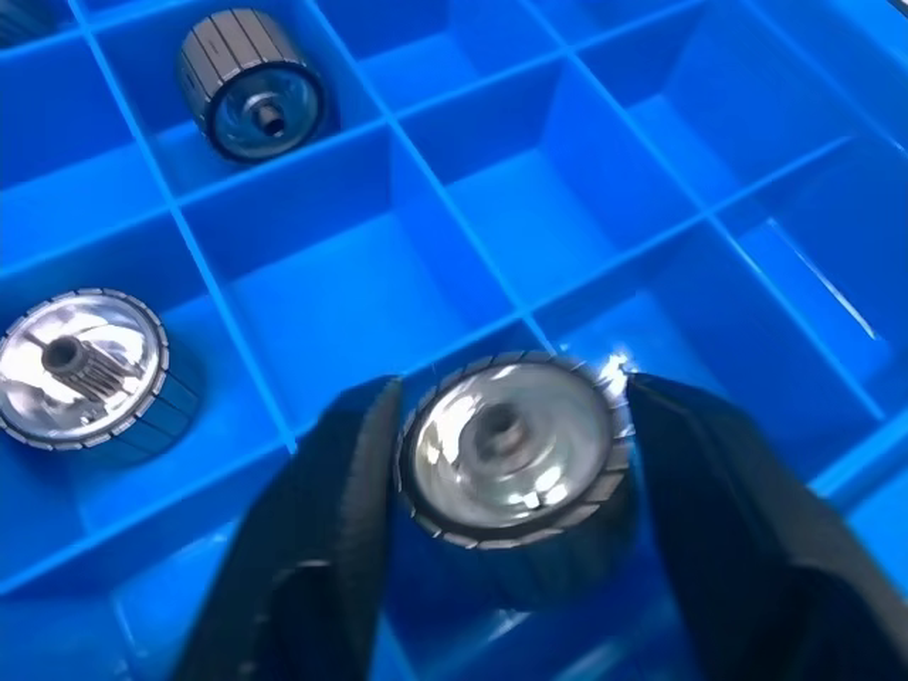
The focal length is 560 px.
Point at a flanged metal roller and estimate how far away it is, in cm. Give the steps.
Pixel: (95, 379)
Edge pixels: (100, 290), (100, 456)
Apparent span = 456 − 290 = 166 px
Real span ≈ 3.6 cm
Distance from the camera = focal length × real span / apparent span = 560 × 3.6 / 166 = 12.1 cm
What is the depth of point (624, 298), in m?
0.146
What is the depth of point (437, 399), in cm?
10.0
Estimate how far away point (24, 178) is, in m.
0.152
